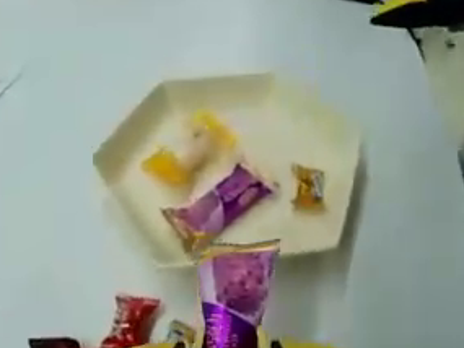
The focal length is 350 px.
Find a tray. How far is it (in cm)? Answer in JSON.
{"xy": [279, 117], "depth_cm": 32.8}
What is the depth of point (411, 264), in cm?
23.7
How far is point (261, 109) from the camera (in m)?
0.34
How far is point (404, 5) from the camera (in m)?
0.20
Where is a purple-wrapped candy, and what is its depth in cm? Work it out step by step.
Position in the image: (199, 223)
Edges: (178, 231), (260, 178)
Apparent size = √((260 − 178)² + (231 − 178)²) = 98 px
True size ≈ 7.4 cm
Depth = focal length × true size ÷ apparent size = 350 × 7.4 ÷ 98 = 26.4 cm
